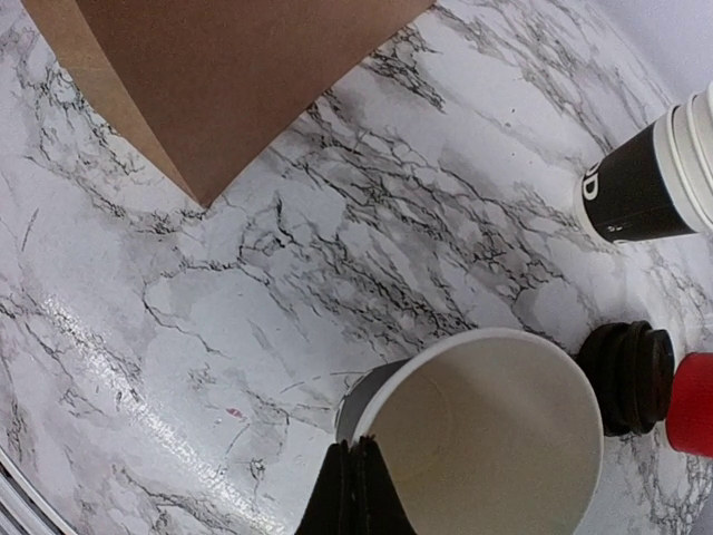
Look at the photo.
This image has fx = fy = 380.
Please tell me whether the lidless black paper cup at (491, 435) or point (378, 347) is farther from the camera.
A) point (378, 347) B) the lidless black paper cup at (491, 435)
A
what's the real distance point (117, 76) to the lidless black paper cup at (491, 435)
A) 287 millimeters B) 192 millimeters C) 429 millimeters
B
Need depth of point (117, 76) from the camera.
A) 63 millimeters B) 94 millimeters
B
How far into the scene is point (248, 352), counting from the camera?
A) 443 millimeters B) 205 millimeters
B
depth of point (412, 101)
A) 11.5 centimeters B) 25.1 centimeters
B
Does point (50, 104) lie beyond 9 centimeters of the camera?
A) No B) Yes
B
